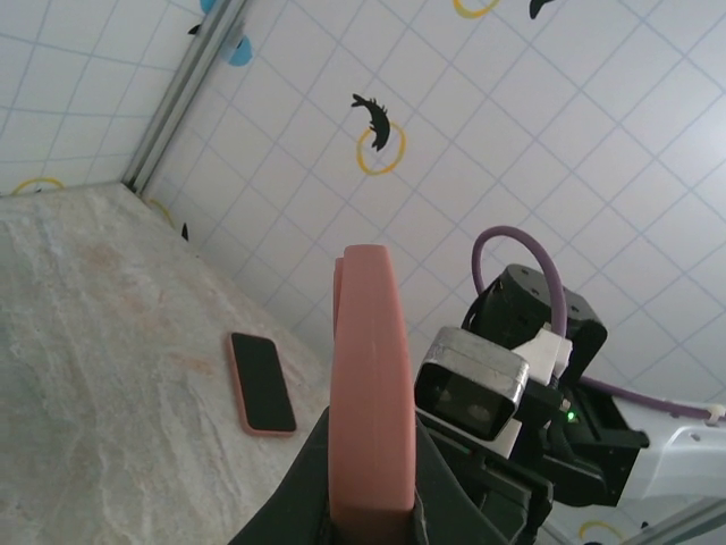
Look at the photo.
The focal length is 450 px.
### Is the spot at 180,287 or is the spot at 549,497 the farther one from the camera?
The spot at 180,287.

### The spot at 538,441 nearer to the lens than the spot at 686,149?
Yes.

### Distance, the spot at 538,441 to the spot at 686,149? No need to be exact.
49 cm.

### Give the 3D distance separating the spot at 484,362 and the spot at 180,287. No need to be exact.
52 cm.

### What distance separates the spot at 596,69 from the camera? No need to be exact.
55 cm.

